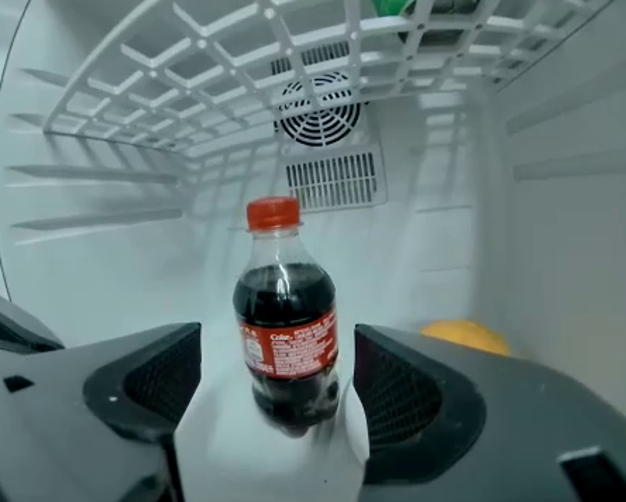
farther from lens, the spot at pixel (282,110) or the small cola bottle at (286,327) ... The spot at pixel (282,110)
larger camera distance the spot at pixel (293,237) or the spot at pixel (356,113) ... The spot at pixel (356,113)
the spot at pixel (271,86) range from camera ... 116 mm
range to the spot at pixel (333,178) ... 203 mm
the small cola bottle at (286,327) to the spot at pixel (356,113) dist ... 186 mm
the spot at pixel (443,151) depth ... 178 mm
